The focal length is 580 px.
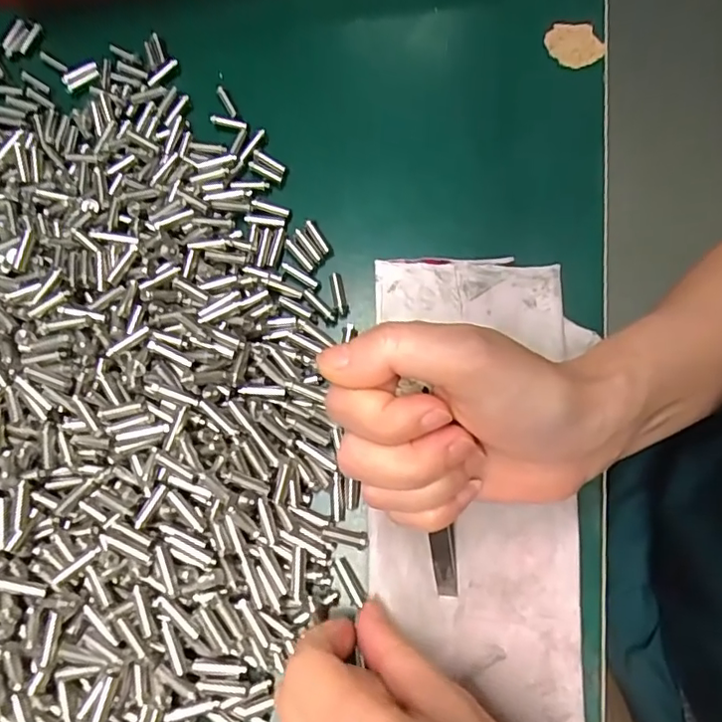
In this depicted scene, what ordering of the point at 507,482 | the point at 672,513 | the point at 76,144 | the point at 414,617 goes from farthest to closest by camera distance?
1. the point at 76,144
2. the point at 672,513
3. the point at 414,617
4. the point at 507,482

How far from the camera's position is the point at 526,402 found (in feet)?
0.59

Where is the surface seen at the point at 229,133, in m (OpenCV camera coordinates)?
(-0.072, -0.124, 0.315)

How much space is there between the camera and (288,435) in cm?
25.0

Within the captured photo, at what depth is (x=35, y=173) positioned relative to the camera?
0.983ft

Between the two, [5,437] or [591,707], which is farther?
[5,437]

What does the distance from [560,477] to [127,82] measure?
0.30m

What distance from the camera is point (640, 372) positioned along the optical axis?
8.22 inches

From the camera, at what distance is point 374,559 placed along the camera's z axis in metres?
0.24

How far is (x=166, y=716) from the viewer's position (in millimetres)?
226

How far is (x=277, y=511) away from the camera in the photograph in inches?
9.51

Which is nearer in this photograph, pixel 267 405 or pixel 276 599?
pixel 276 599

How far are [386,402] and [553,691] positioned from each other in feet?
0.46

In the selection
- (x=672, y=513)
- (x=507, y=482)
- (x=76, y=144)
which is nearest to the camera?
(x=507, y=482)

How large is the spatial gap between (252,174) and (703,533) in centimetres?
26.8

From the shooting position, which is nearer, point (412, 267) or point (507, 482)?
point (507, 482)

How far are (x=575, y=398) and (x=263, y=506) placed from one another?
133 mm

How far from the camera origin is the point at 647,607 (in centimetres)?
33.9

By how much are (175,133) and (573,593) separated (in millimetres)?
292

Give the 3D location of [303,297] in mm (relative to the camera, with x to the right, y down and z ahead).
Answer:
(-28, -31, 281)

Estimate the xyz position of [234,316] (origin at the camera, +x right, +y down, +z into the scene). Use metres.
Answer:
(-0.058, -0.020, 0.264)

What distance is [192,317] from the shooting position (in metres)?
0.26

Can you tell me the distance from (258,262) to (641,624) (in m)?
0.30
